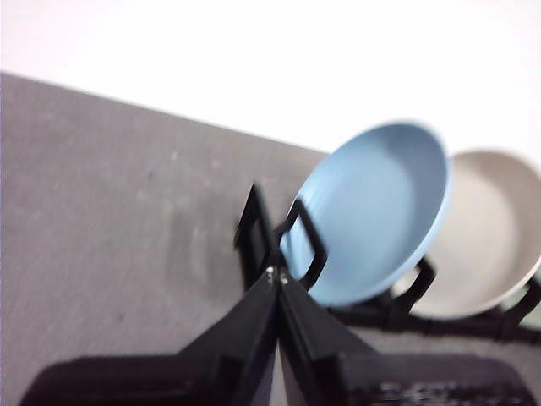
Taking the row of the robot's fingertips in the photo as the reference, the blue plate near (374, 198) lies above it.
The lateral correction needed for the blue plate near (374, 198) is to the right.
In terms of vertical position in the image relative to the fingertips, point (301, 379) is further down.
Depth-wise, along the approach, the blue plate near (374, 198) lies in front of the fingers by 26.4 cm.
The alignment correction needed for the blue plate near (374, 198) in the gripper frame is 10.3 cm to the right and 6.4 cm down.
